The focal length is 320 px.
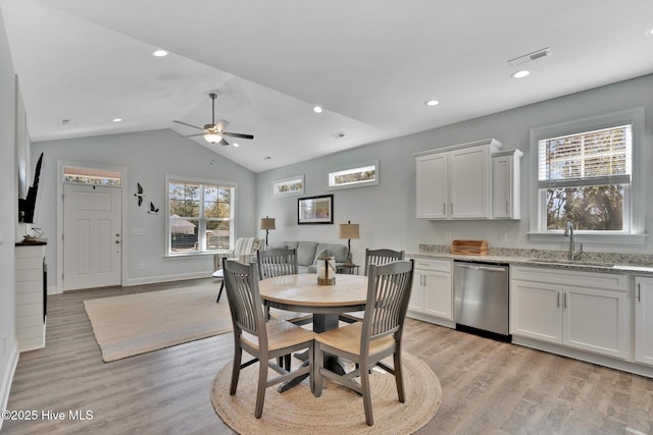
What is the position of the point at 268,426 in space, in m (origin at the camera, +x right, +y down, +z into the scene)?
(-0.35, 1.27, 1.94)

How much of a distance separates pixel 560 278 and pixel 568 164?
1325 mm

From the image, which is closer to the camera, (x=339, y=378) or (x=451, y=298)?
(x=339, y=378)

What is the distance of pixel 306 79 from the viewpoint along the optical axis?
3115mm

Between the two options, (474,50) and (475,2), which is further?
(474,50)

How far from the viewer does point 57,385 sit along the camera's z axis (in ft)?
8.02

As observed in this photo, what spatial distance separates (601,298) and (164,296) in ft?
18.8

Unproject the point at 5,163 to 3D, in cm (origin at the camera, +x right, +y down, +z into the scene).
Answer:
(-238, -40, 237)

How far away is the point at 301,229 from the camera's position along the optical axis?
695 centimetres

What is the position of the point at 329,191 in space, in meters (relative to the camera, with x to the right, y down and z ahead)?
(0.05, -0.52, 6.31)

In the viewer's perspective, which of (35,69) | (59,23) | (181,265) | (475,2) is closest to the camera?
(475,2)

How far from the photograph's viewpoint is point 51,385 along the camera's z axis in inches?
96.1

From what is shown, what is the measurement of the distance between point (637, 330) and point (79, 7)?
4.86 metres

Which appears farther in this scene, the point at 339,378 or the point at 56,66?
the point at 56,66

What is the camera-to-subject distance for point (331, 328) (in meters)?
2.58

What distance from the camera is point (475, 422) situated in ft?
6.62

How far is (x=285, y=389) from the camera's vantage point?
92.1 inches

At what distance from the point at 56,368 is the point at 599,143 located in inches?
219

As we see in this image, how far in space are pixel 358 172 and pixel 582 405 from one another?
4329mm

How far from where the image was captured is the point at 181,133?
6953 mm

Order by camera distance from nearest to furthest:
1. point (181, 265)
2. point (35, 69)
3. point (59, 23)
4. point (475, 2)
point (475, 2) → point (59, 23) → point (35, 69) → point (181, 265)

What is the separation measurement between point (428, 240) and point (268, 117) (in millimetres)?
3252

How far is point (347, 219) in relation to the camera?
590cm
